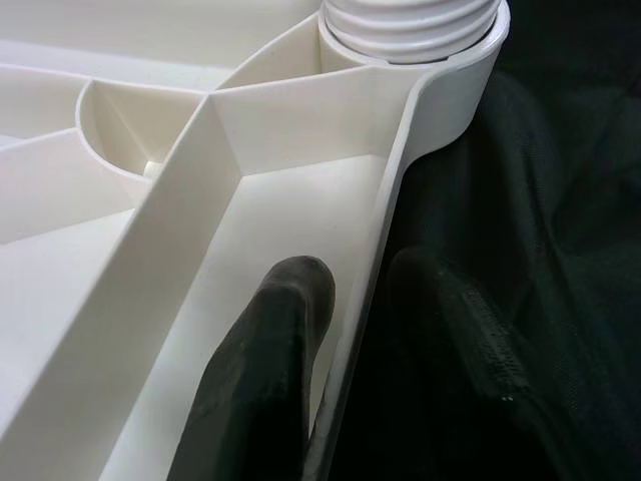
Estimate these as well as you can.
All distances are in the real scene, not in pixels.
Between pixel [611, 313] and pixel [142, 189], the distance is 14 cm.
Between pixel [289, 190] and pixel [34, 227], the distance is 10 cm.
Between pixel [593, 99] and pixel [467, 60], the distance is 7 cm.
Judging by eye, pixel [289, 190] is 16 cm from the camera.
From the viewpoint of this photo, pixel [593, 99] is 15 cm away.
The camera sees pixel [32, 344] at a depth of 13 cm.
